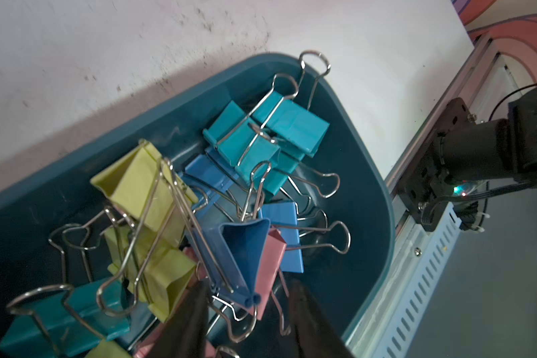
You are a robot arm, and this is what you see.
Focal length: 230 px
gripper advance to level with the blue clip at pixel (278, 212): 8.2 centimeters
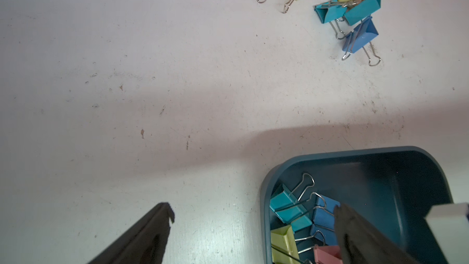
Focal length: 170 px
gripper advance to level with the blue clip at pixel (370, 5): 26.9 centimeters
